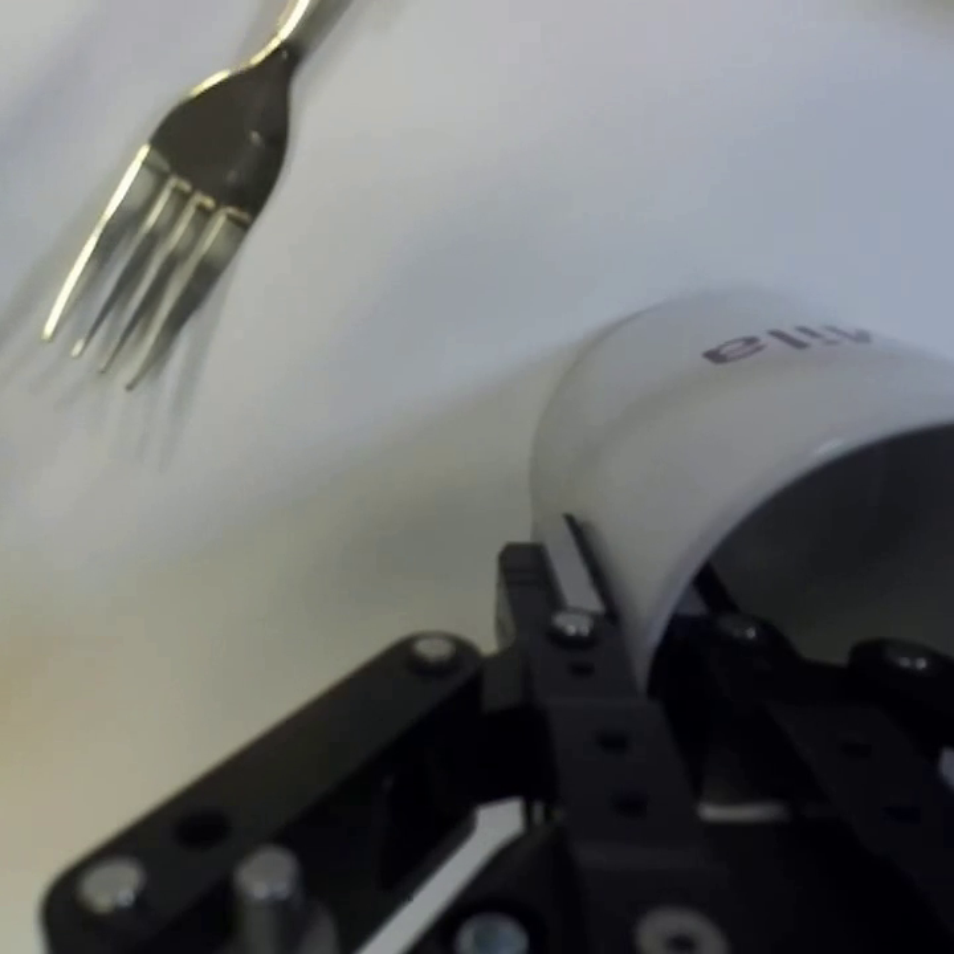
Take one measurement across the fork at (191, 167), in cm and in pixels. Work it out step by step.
Real span ≈ 2.6 cm
Endpoints: (149, 141), (261, 210)
Span in the image = sqrt((261 - 149)^2 + (210 - 141)^2) = 132 px
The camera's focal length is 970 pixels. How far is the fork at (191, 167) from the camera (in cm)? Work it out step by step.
Distance from the camera = focal length * real span / span in the image = 970 * 2.6 / 132 = 19.1 cm
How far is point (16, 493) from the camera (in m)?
0.22
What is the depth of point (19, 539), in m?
0.22
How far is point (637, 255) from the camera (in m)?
0.21
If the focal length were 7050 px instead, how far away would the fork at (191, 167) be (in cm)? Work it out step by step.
Distance from the camera = focal length * real span / span in the image = 7050 * 2.6 / 132 = 138.9 cm
